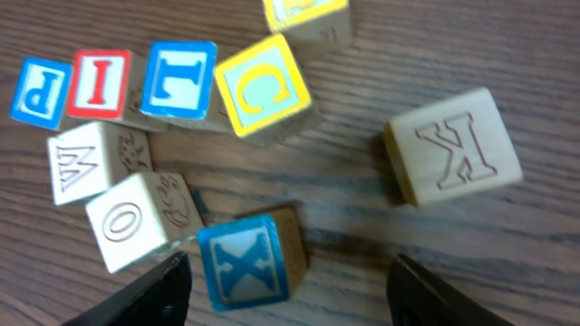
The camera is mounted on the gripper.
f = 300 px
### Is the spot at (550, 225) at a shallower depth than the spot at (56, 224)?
Yes

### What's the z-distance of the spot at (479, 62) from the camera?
115mm

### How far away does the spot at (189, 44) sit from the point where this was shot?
113mm

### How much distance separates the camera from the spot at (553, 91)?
108mm

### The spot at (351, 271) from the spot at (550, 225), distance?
74mm

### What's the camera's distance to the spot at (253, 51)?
105mm

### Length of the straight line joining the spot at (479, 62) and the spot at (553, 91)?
27mm

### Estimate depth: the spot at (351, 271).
120mm

